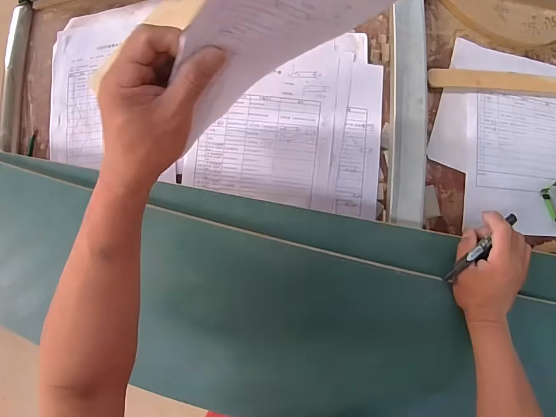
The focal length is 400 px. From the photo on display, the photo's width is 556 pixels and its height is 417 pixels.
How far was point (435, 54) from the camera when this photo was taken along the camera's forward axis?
1.785ft

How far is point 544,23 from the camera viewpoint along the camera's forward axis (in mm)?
503

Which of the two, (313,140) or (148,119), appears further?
(313,140)

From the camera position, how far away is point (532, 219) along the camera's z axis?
54.7 cm

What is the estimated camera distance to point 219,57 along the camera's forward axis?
0.291 metres

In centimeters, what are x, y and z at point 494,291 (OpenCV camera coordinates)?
(26.9, 10.4, 43.1)

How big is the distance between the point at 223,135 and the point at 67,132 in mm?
266

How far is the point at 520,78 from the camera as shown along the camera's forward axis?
0.528m

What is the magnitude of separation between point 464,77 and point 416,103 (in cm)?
9.6

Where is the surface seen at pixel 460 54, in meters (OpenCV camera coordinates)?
(0.285, -0.242, 0.537)

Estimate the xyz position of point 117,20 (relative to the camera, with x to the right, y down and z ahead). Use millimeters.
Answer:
(-266, -308, 558)

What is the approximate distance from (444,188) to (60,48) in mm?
667

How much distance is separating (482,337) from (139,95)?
0.466 m

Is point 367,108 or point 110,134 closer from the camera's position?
point 110,134

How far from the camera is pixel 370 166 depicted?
553 mm

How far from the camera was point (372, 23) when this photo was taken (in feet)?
1.790

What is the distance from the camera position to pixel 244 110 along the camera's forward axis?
55.7 cm

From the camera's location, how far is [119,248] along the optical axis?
321mm

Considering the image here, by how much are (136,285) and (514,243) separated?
1.470ft

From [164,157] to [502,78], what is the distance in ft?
1.718
